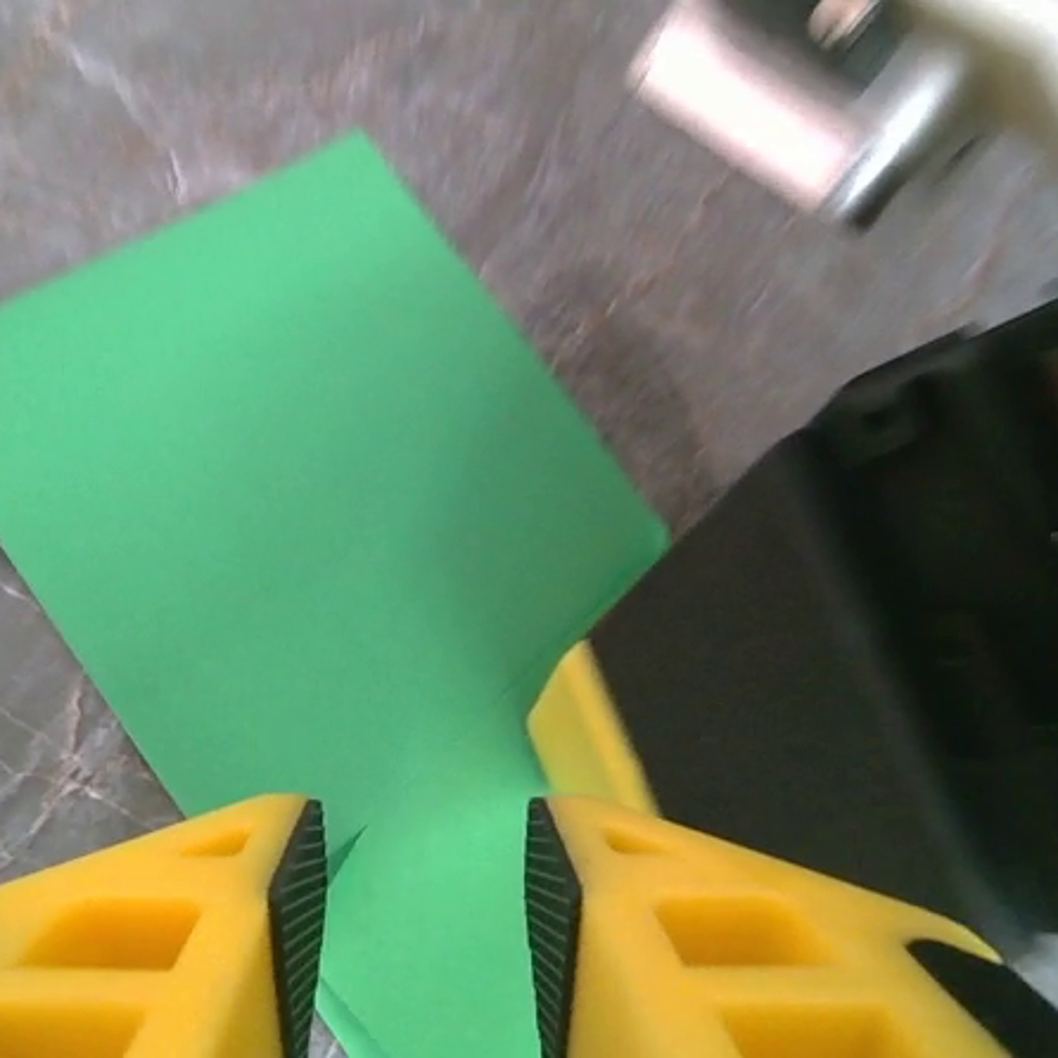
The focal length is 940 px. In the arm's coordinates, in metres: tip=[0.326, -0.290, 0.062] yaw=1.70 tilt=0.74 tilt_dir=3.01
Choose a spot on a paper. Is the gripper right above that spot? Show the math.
Paper: pixel (300, 499)
Where the gripper would land: (348, 803)
Gap right in the picture ≈ -0.009 m
Gap up in the picture ≈ 0.050 m
Picture right, in the arm's axes = (cos(yaw), sin(yaw)) = (cos(1.70), sin(1.70)) = (-0.129, 0.992)
Picture up, in the arm's axes = (-sin(yaw), cos(yaw)) = (-0.992, -0.129)
Move = gap right × picture right + gap up × picture up = -0.009 × (-0.129, 0.992) + 0.050 × (-0.992, -0.129) = (-0.048, -0.015) m
Goal = tip + move = (0.326, -0.290) + (-0.048, -0.015) = (0.278, -0.305) m
Distance to move = √((-0.048)² + (-0.015)²) = 0.050 m
Lined up (within 0.02 m)? 0.050 ≥ 0.02, so no
